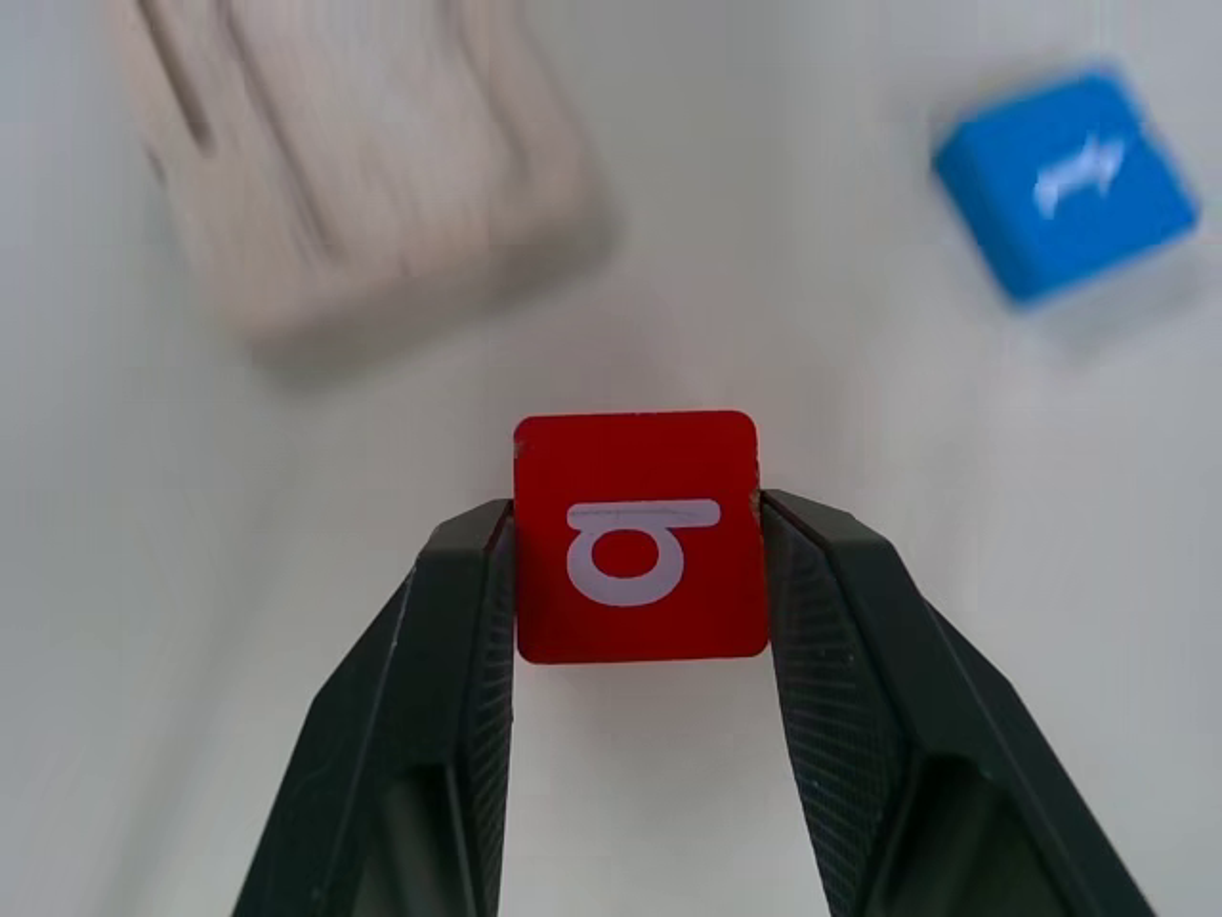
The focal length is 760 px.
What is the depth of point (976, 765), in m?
0.057
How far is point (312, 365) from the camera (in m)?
0.119
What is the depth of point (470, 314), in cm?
12.2
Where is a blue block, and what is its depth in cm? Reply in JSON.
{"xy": [1058, 176], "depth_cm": 12.3}
